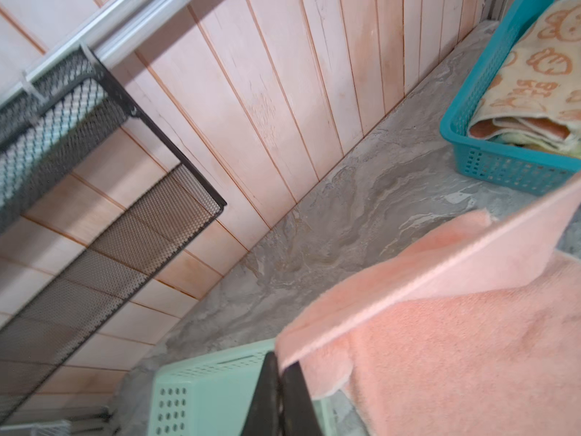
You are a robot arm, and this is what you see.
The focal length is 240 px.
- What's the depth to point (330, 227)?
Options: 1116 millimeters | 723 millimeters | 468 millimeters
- 468 millimeters
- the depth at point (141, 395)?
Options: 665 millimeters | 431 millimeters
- 431 millimeters
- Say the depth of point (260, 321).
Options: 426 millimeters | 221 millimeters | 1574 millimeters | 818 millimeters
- 426 millimeters
